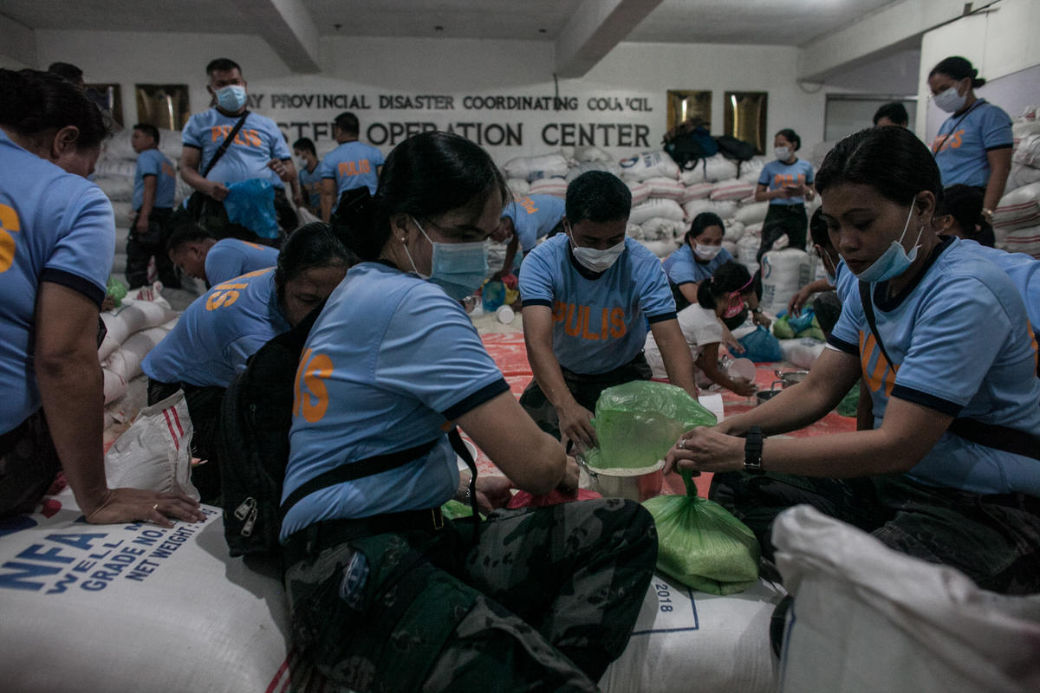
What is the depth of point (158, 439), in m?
1.665
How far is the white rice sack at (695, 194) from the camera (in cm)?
761.3
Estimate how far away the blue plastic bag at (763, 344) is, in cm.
426.6
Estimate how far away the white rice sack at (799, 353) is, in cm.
413.7
